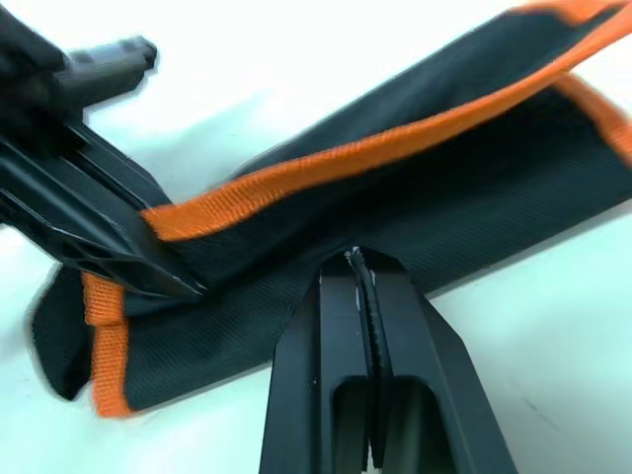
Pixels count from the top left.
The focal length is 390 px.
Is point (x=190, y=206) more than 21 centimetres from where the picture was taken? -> no
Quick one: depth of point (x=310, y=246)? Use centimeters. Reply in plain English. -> It's about 10.7 centimetres away.
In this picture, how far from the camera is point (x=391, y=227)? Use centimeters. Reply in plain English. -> Looks like 10.4 centimetres.
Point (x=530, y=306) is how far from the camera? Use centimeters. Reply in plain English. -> 9.2 centimetres.
